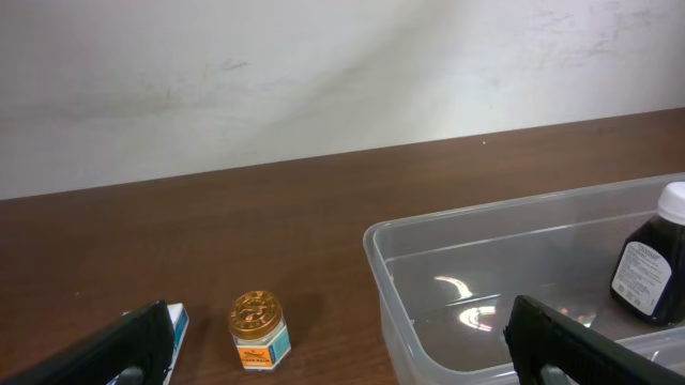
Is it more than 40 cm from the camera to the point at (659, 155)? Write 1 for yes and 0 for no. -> 1
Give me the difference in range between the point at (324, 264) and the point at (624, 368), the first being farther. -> The additional distance from the camera to the point at (324, 264), beyond the point at (624, 368), is 31.5 cm.
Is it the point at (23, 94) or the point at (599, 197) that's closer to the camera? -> In the depth comparison of the point at (23, 94) and the point at (599, 197), the closer one is the point at (599, 197).
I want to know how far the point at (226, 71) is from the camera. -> In this image, the depth of the point at (226, 71) is roughly 53.8 cm.
